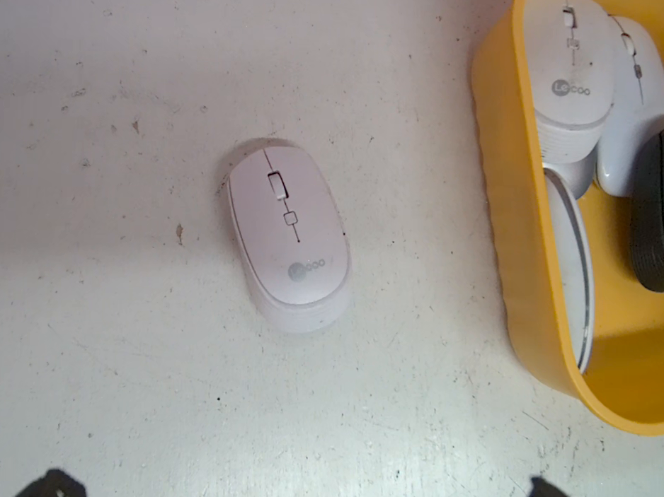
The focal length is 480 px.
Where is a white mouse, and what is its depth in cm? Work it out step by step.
Location: (284, 215)
Endpoints: (269, 146), (313, 329)
Size in the image = √((313 − 269)² + (329 − 146)²) = 188 px
Real size ≈ 9.9 cm
Distance = focal length × real size / size in the image = 480 × 9.9 / 188 = 25.3 cm
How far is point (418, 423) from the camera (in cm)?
28.3
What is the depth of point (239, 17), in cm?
28.9
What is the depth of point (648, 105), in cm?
29.6
